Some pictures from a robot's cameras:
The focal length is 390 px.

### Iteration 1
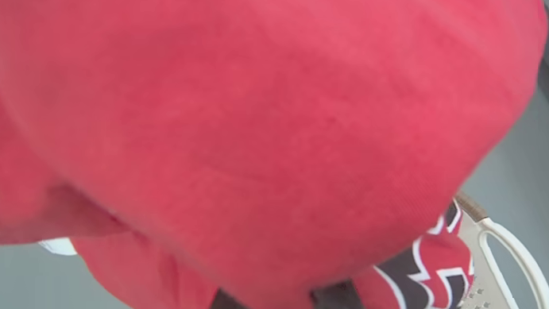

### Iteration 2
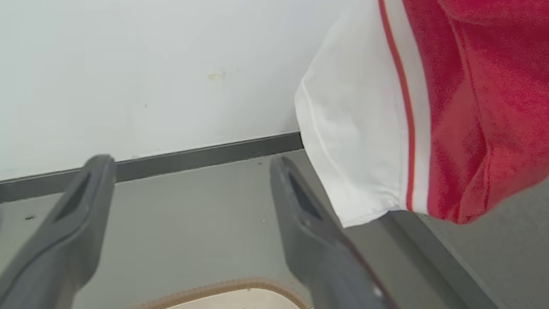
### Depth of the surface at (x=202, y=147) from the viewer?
749 millimetres.

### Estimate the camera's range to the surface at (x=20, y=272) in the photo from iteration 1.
424 millimetres.

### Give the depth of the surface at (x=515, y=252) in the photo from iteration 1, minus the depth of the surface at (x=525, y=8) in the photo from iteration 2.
109 millimetres.

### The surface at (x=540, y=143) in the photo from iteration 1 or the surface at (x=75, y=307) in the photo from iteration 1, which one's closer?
The surface at (x=75, y=307) in the photo from iteration 1.

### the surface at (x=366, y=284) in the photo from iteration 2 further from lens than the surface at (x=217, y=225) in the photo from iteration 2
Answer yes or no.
No.

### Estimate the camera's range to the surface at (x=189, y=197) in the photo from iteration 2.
711 millimetres.

